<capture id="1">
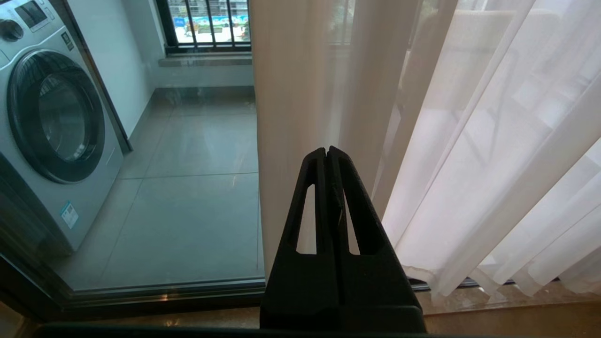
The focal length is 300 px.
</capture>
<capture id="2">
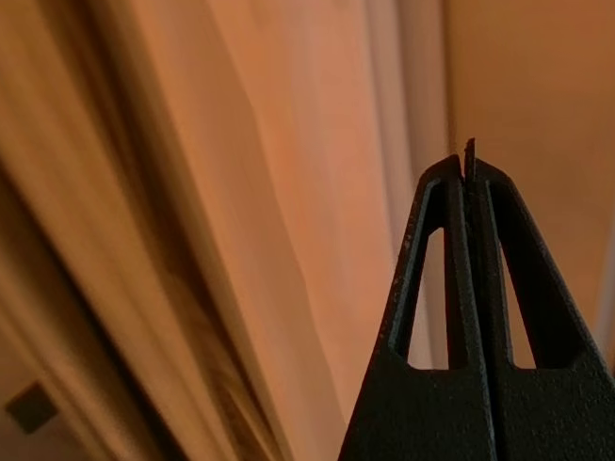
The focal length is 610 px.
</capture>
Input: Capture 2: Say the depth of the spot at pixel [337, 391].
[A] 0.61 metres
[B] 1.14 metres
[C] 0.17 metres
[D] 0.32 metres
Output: [A] 0.61 metres
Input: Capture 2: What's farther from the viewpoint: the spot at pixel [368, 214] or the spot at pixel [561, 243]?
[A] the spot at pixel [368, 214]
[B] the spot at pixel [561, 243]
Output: [B] the spot at pixel [561, 243]
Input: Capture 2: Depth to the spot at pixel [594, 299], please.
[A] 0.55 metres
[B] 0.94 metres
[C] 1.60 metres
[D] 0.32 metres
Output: [A] 0.55 metres
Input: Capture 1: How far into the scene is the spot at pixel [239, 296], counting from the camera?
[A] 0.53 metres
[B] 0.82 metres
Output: [B] 0.82 metres
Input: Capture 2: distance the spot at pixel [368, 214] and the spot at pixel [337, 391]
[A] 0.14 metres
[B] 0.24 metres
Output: [B] 0.24 metres
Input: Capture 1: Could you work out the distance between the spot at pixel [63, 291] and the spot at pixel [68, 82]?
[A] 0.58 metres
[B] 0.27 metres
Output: [A] 0.58 metres
